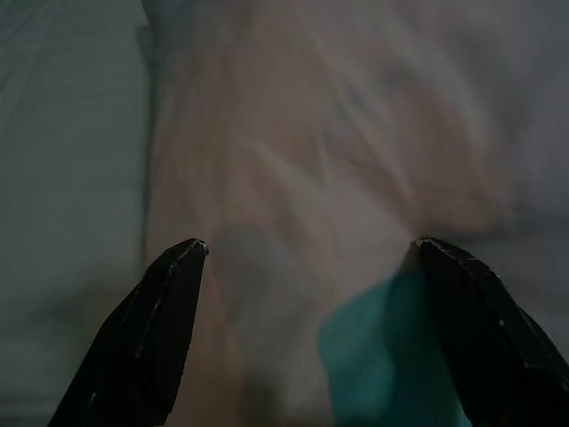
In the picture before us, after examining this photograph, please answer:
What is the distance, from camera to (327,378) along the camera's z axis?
3.87 inches

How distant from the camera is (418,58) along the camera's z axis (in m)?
0.105

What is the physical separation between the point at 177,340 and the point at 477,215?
90mm

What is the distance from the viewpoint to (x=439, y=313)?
3.77 inches

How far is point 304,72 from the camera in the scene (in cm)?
11.5

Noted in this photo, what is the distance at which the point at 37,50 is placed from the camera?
1.243ft

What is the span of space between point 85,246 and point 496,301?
264 mm

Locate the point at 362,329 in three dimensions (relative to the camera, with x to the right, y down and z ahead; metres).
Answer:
(0.021, 0.032, 0.101)

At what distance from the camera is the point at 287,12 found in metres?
0.114

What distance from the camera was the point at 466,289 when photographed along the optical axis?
3.31 inches

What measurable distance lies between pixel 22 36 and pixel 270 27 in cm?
41.3

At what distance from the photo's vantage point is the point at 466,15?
9.7 cm

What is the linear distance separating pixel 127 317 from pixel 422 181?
8.7cm

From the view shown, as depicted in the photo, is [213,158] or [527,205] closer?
[527,205]

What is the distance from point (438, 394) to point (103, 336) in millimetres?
81

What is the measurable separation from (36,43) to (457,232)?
1.512ft

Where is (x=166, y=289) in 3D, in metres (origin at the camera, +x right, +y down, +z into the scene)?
(-0.027, 0.017, 0.082)

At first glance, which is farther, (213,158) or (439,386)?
(213,158)

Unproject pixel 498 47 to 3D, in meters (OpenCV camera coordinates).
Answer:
(0.055, -0.043, 0.094)

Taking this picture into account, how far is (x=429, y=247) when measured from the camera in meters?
0.101
